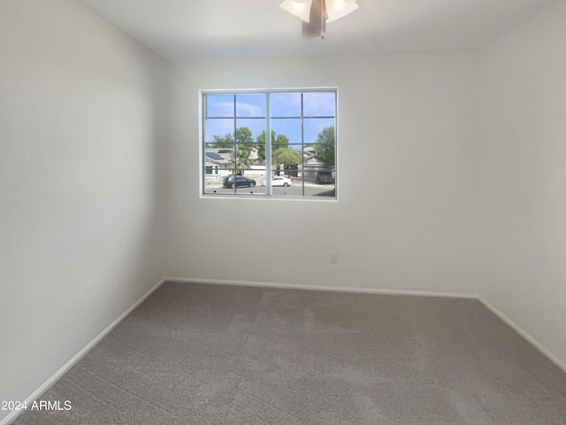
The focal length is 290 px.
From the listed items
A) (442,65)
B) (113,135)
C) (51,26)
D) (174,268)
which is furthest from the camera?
(174,268)

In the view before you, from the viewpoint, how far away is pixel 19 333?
156cm

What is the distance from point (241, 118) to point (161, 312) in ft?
6.79

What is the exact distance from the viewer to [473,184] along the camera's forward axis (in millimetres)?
2762

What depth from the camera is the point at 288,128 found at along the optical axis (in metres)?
3.10

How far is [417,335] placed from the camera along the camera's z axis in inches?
88.1

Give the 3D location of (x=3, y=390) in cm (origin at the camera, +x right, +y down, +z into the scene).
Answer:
(-140, 89, 147)

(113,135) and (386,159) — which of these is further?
(386,159)

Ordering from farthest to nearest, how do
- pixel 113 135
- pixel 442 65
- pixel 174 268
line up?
pixel 174 268, pixel 442 65, pixel 113 135

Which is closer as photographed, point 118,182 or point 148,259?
point 118,182

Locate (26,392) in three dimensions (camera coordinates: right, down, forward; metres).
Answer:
(-1.40, 0.98, 1.60)

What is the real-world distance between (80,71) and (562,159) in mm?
3180

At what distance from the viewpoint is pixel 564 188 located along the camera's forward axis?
1.89 meters

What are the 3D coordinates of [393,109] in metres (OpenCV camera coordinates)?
(1.05, -0.98, 2.79)

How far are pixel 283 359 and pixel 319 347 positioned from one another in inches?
11.4

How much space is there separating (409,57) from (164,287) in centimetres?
331

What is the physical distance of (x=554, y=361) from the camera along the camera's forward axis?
1.93 m

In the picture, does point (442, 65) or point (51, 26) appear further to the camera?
point (442, 65)

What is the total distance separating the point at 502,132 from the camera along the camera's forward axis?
2414mm

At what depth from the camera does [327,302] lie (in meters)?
2.79

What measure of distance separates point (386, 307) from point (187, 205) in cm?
223

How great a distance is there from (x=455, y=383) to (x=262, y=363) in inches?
45.9

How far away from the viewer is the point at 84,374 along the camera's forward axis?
5.98ft
